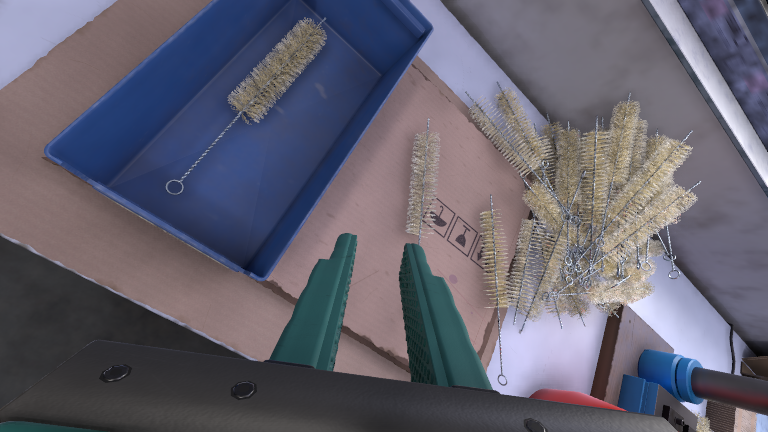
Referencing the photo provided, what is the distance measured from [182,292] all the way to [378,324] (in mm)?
210

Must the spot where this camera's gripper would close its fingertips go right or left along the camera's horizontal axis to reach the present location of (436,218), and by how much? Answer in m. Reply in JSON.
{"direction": "right", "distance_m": 0.076}

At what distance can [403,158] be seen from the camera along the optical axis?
448mm

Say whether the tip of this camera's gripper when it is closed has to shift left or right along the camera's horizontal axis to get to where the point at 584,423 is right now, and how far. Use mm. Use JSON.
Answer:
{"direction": "right", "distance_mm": 46}

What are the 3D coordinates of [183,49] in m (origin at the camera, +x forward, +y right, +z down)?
(0.254, -0.153, -0.127)

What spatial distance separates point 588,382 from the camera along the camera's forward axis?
59.7 cm

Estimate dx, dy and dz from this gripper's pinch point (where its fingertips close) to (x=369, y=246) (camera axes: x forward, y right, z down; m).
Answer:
(0.200, -0.014, 0.012)

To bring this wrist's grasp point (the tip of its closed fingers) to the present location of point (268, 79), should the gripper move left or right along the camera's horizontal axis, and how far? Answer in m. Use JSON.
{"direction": "left", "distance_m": 0.118}

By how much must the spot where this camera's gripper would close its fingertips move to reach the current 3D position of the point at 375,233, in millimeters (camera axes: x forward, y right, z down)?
(206, -7, -4)

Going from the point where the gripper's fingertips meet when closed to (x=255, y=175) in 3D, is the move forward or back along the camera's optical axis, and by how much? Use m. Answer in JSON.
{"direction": "forward", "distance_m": 0.143}

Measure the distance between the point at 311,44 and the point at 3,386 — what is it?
3.471ft

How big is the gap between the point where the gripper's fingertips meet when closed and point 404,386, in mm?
135

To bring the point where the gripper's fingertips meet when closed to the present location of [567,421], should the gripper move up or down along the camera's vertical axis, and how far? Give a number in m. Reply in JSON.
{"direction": "down", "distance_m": 0.018}

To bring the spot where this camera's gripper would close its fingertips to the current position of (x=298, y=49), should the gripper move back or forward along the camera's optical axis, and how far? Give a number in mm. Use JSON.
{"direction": "forward", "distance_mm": 164}

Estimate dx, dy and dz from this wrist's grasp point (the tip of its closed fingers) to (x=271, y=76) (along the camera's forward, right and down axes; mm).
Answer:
(146, -115, -172)

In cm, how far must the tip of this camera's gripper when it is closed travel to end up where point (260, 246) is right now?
18.3

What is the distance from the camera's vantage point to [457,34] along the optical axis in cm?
55.5

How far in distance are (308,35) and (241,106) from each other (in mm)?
121

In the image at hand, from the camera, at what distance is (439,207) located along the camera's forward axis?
46.6 cm

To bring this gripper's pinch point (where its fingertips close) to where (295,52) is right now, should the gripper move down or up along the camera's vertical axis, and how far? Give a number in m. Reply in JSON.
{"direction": "up", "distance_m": 0.206}
